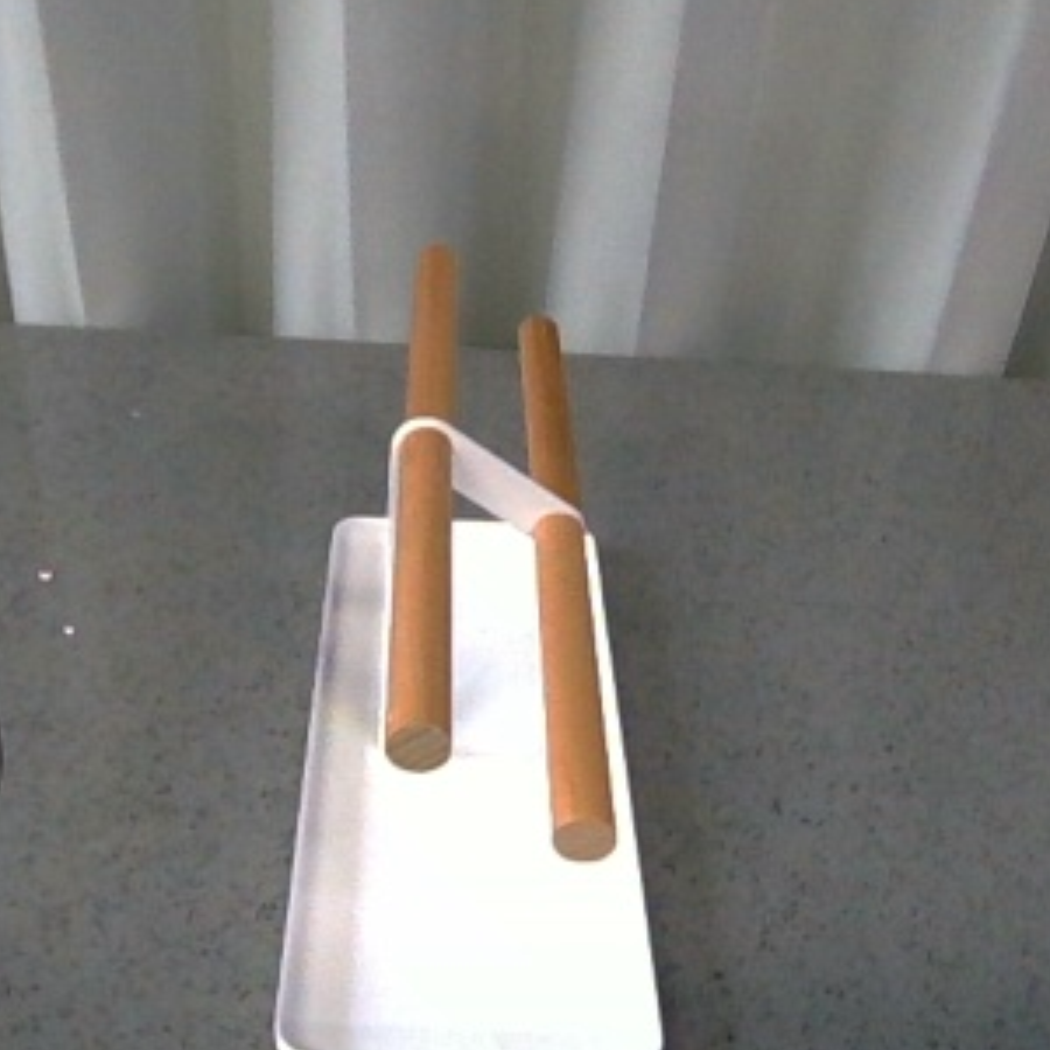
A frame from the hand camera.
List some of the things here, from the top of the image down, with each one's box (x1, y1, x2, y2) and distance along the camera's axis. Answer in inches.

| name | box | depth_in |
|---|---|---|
| brown wooden rod | [385, 245, 458, 770] | 12.1 |
| brown wooden rod | [522, 315, 616, 861] | 13.0 |

